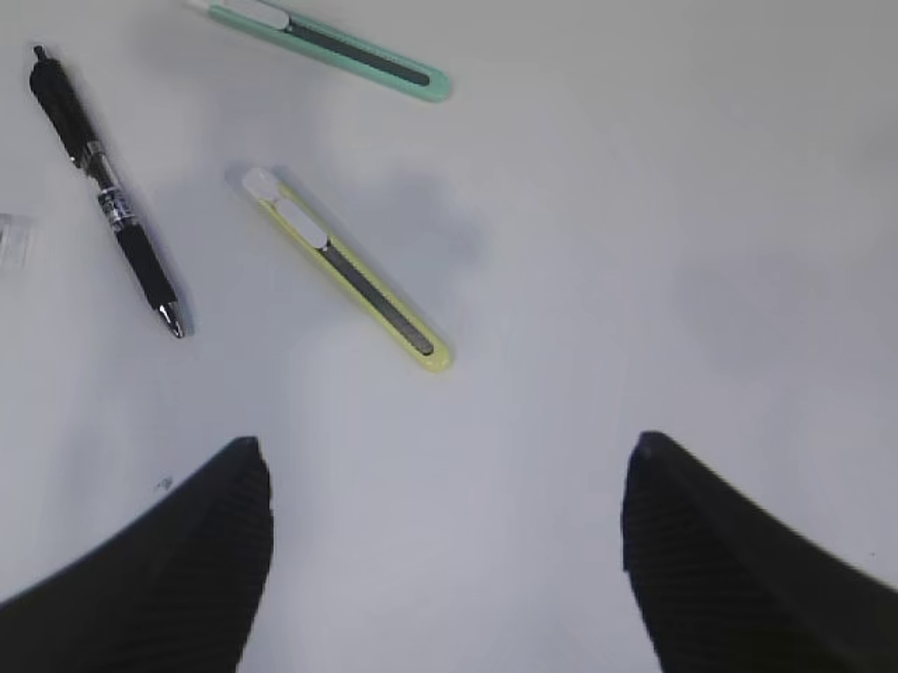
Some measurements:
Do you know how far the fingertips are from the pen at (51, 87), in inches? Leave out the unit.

11.3

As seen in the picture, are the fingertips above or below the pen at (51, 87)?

below

